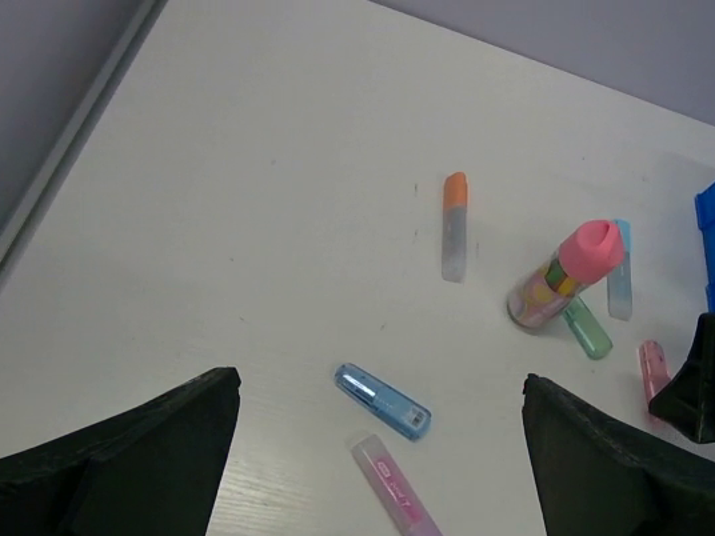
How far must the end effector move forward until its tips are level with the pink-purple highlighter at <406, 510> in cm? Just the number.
5.7
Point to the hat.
Not visible
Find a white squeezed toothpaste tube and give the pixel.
No white squeezed toothpaste tube in this image
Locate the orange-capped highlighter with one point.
<454, 227>
